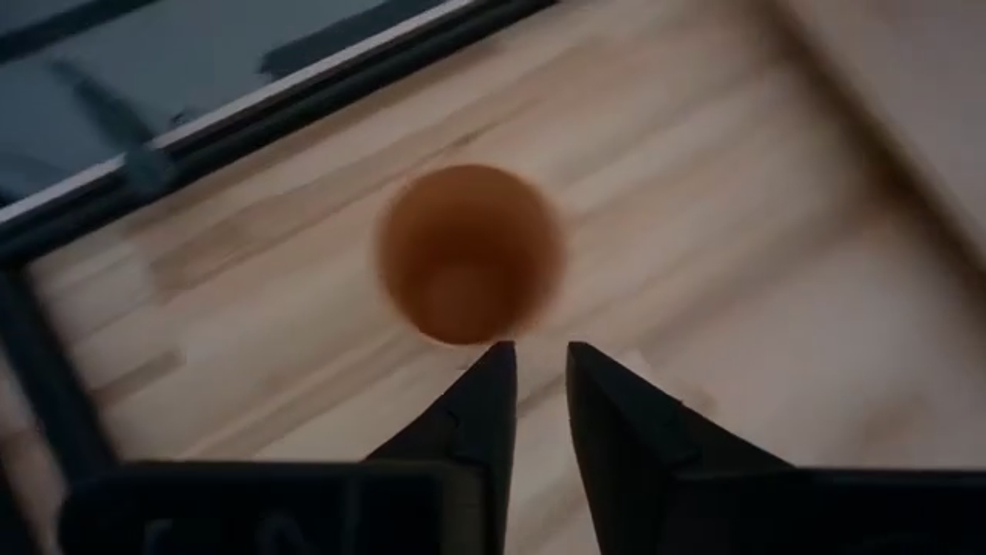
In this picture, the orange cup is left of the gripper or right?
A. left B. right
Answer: A
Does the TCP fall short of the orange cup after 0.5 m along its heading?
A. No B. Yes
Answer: A
